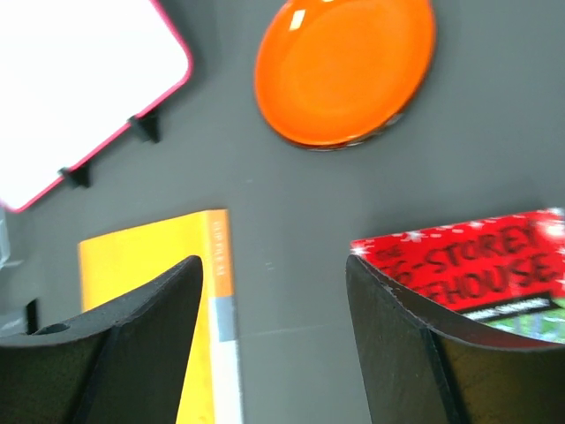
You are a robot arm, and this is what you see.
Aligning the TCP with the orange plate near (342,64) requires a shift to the right.
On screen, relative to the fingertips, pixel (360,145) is higher.
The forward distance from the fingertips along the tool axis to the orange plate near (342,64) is 8.0 inches.
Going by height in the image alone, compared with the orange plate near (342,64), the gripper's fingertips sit lower.
